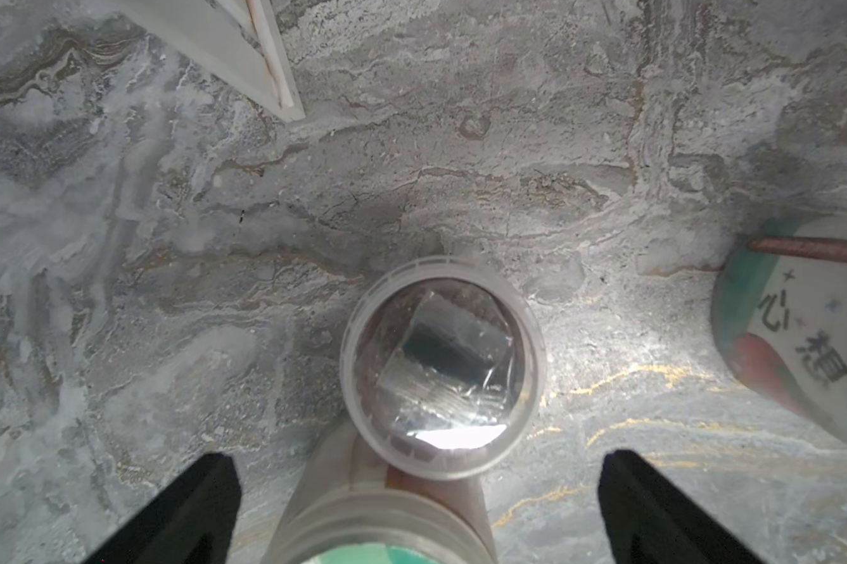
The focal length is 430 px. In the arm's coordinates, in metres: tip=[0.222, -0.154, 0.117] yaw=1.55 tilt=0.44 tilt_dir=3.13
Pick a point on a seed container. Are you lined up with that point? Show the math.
Seed container: at (442, 368)
Spot straight below the gripper: (421, 391)
Gap right in the image: about 0.008 m
Gap up in the image: about 0.007 m
Image right, in the arm's axes = (cos(yaw), sin(yaw)) = (cos(1.55), sin(1.55)) = (0.021, 1.000)
Image up, in the arm's axes = (-sin(yaw), cos(yaw)) = (-1.000, 0.021)
Move = gap right * image right + gap up * image up = 0.008 * (0.021, 1.000) + 0.007 * (-1.000, 0.021) = (-0.007, 0.008) m
New position = tip + move = (0.222, -0.154) + (-0.007, 0.008) = (0.215, -0.146) m
Length of the move = sqrt((-0.007)^2 + 0.008^2) = 0.011 m
Lined up (within 0.02 m)? 0.011 < 0.02, so yes
